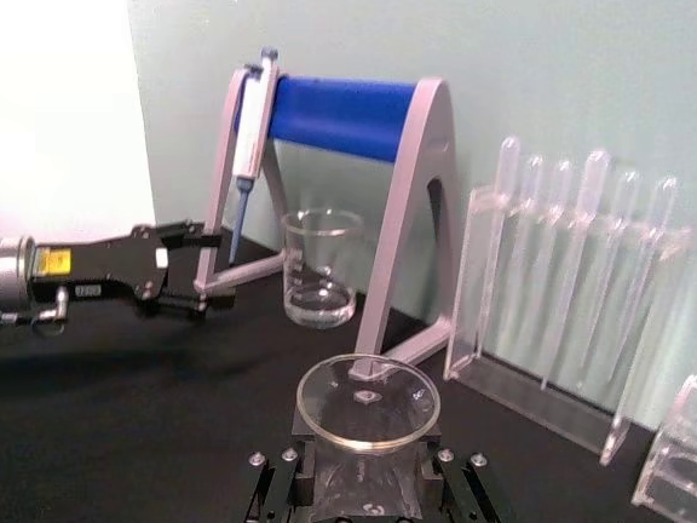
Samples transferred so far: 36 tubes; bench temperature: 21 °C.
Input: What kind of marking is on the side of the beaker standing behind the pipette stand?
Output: White graduation lines
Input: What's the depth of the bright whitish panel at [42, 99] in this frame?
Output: 87.3 centimetres
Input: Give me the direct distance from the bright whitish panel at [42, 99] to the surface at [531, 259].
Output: 90.5 centimetres
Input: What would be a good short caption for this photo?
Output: Robot grippers at a lab bench
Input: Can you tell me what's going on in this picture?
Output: A gripper holds a clear glass beaker over a black surface, with another robotic gripper, a pipette on a stand, a second beaker and a rack of clear tubes nearby.
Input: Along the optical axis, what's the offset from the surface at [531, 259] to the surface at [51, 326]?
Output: -9.0 centimetres
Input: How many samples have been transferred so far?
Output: So far, 36 tubes have been transferred.
